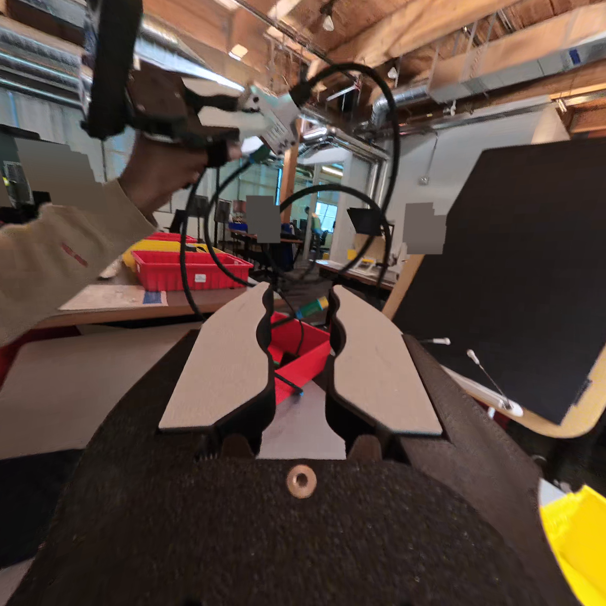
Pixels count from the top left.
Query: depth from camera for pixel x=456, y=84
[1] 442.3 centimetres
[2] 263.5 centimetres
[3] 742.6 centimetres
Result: 2
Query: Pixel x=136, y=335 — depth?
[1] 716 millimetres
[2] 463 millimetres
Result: 1
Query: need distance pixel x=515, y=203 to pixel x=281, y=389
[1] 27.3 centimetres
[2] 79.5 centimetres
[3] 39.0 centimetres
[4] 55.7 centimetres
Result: 4
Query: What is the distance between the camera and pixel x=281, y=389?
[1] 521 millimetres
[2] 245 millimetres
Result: 1
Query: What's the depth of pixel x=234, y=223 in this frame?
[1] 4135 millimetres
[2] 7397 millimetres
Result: 1
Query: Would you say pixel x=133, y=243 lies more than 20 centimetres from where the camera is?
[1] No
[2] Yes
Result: 2
